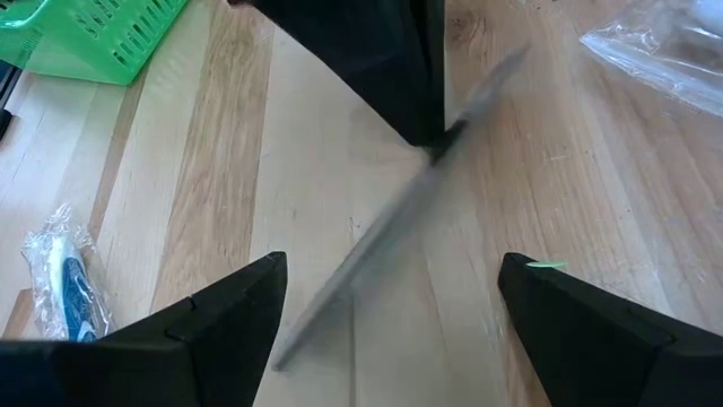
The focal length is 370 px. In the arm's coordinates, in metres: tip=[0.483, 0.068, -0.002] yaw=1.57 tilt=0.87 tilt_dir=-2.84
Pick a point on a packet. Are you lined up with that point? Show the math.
Packet: at (360, 254)
Where the gripper would land, going straight down: (407, 279)
Gap right in the image ~ -0.016 m
Gap up in the image ~ 0.010 m
Image right, in the arm's axes = (cos(yaw), sin(yaw)) = (cos(1.57), sin(1.57)) = (0.001, 1.000)
Image up, in the arm's axes = (-sin(yaw), cos(yaw)) = (-1.000, 0.001)
Move = gap right * image right + gap up * image up = -0.016 * (0.001, 1.000) + 0.010 * (-1.000, 0.001) = (-0.010, -0.016) m
Goal = tip + move = (0.483, 0.068) + (-0.010, -0.016) = (0.473, 0.052) m
Distance to move = sqrt((-0.010)**2 + (-0.016)**2) = 0.019 m
Lined up (within 0.02 m)? 0.019 < 0.02, so yes
